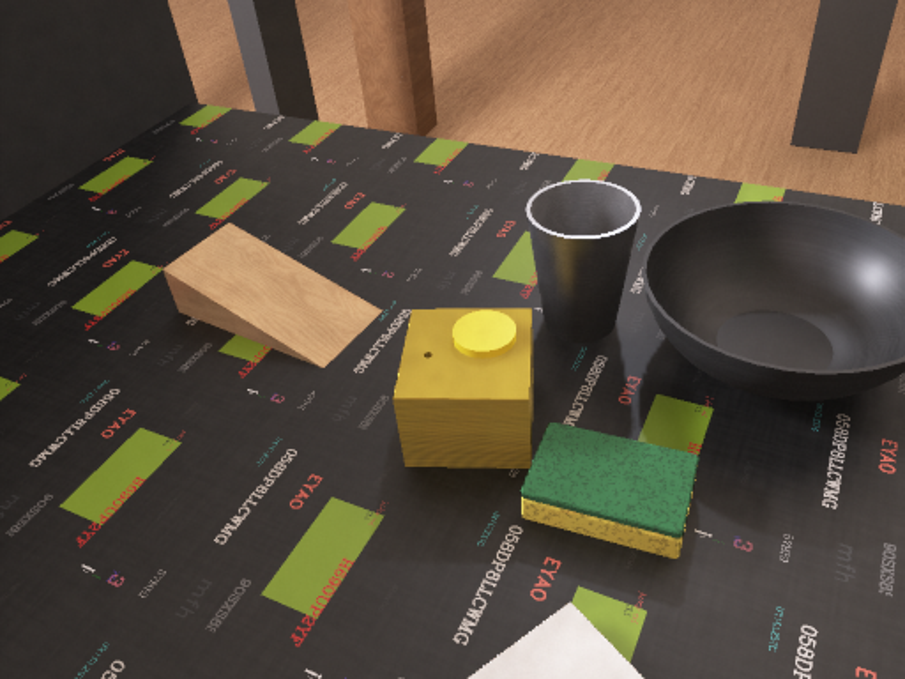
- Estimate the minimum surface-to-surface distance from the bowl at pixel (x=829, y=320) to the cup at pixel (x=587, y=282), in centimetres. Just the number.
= 1
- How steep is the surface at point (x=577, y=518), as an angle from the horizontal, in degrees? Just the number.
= 89
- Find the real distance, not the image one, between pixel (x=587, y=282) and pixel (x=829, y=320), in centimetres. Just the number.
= 19
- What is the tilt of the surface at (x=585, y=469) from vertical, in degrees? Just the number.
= 90
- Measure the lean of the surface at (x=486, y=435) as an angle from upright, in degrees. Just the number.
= 0
